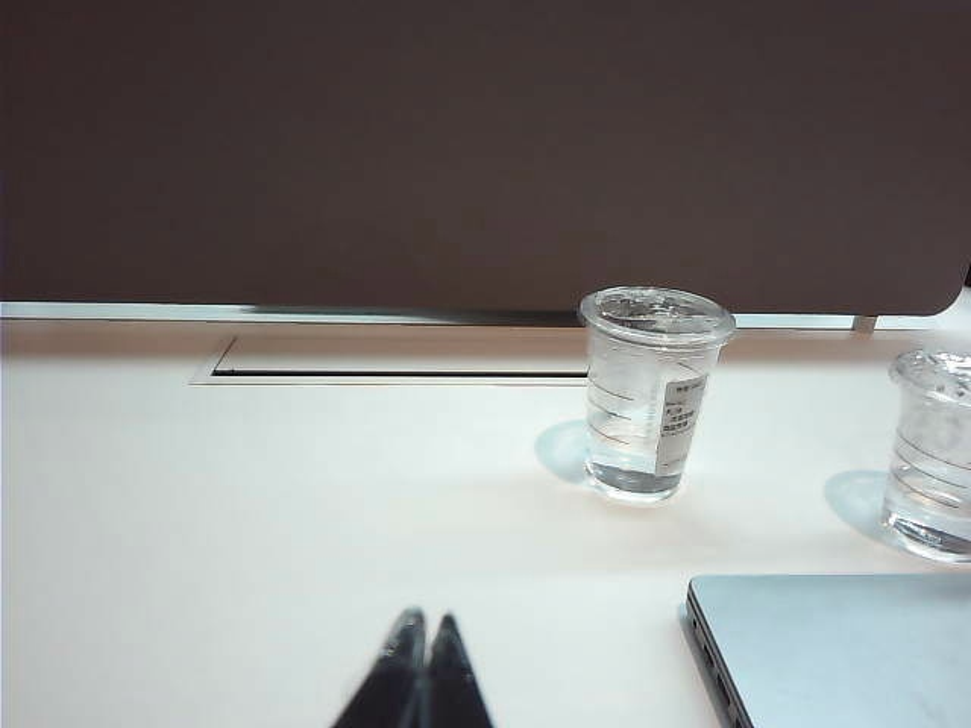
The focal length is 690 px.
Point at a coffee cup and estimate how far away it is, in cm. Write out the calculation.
Pixel: (933, 457)
Opposite edges: (925, 348), (925, 557)
Size in pixels = 557 - 348 = 209 px
Real size: about 13.0 cm
Distance from the camera = focal length * real size / size in pixels = 690 * 13.0 / 209 = 42.9 cm
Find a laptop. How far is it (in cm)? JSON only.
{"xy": [842, 645], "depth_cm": 32.2}
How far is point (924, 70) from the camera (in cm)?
66.6
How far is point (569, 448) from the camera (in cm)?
52.8
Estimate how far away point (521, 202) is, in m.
0.695
